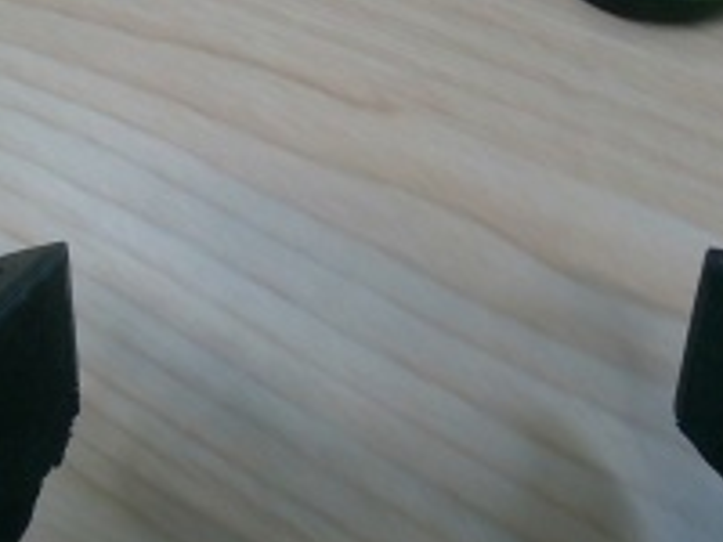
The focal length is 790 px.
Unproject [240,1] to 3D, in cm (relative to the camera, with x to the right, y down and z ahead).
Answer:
(-2.5, -5.5, 15.8)

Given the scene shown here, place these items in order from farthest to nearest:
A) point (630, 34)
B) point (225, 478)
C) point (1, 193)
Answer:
point (630, 34), point (1, 193), point (225, 478)

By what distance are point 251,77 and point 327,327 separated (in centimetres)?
5.4

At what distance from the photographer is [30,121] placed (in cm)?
14.0

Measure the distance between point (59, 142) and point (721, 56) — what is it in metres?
0.13

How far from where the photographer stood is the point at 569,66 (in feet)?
0.51

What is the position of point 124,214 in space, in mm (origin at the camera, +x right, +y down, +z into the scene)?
(-41, -10, 131)

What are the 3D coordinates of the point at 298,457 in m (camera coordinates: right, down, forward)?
(-0.009, 0.027, 0.113)

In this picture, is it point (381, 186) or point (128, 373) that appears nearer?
point (128, 373)

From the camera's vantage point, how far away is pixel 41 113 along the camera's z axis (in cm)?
14.1

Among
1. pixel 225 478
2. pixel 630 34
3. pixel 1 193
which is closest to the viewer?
pixel 225 478

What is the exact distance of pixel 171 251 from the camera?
12.9 cm

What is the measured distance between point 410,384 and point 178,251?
4.4cm

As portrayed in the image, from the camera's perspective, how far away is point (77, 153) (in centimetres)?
13.7

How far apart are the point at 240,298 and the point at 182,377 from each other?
16 mm

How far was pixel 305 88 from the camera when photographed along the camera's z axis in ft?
0.48

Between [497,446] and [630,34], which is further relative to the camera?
[630,34]

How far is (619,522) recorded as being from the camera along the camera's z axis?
112mm

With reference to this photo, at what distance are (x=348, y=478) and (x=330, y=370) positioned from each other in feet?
0.06

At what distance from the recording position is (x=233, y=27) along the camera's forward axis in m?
0.15

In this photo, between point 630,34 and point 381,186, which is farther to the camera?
point 630,34

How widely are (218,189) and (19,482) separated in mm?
68

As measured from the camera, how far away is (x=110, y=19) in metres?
0.15
